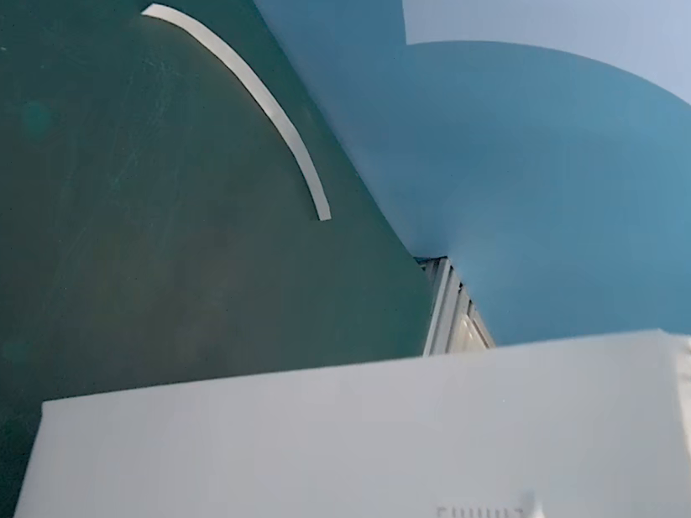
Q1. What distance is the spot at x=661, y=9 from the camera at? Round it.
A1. 41 cm

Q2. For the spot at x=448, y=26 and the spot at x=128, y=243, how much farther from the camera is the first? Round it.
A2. 13 cm

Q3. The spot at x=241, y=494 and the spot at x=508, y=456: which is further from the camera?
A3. The spot at x=241, y=494

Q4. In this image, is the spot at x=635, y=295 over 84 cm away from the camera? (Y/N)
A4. N

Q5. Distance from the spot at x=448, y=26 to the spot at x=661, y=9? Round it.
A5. 15 cm

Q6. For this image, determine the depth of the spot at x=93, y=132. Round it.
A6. 32 cm

